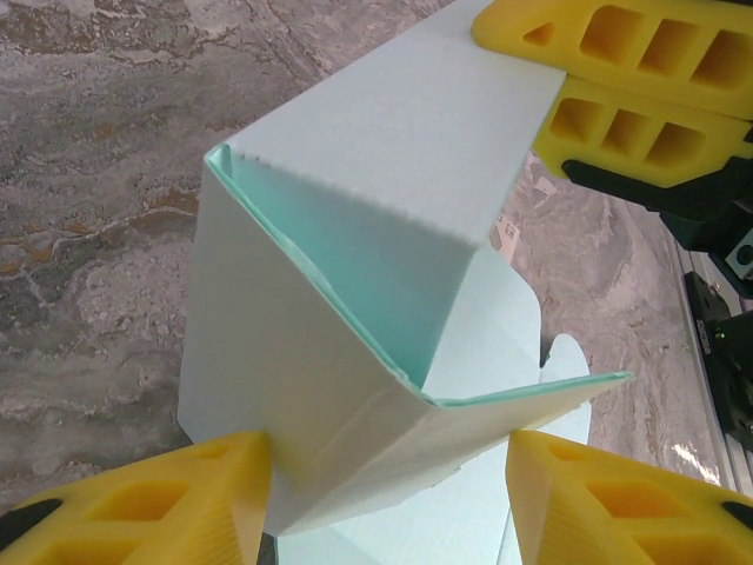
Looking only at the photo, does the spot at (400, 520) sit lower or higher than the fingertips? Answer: lower
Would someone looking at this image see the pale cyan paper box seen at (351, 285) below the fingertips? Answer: no
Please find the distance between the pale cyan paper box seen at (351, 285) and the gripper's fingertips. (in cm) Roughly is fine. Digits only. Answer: 5
